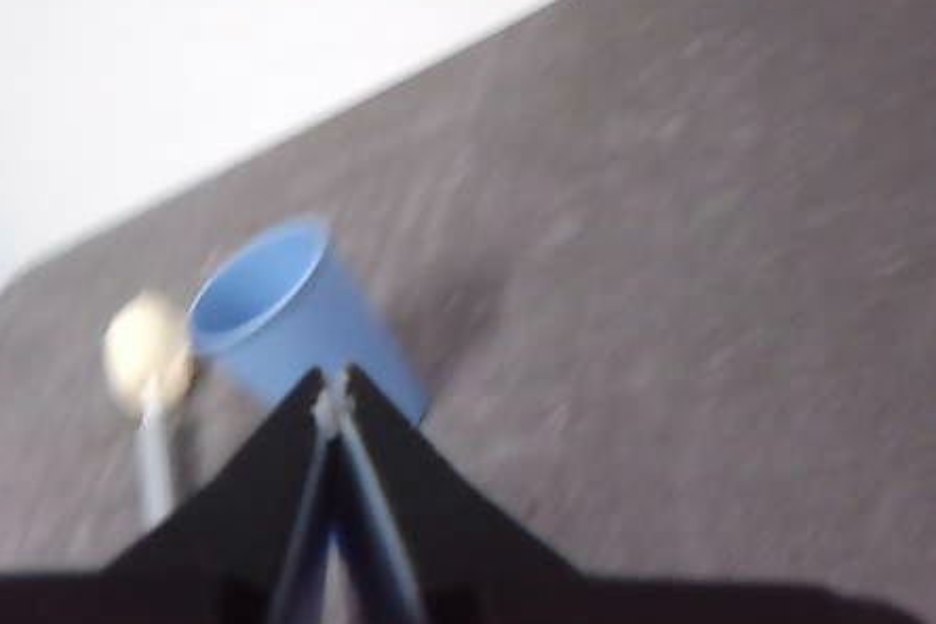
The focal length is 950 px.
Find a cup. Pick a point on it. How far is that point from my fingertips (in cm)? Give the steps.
Where the fingertips would meet: at (334, 391), depth ≈ 13.4 cm
Cup: at (283, 310), depth ≈ 41.5 cm
Forward = object depth − fingertip depth = 41.5 − 13.4 = 28.1 cm
Right of the fingertips ≈ -2.2 cm
Down from the fingertips ≈ 1.9 cm
Distance = √(forward² + right² + down²) = √(28.1² + (-2.2)² + 1.9²) = 28.2 cm
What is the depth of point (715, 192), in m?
0.467
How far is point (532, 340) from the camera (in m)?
0.467
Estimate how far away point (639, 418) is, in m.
0.389
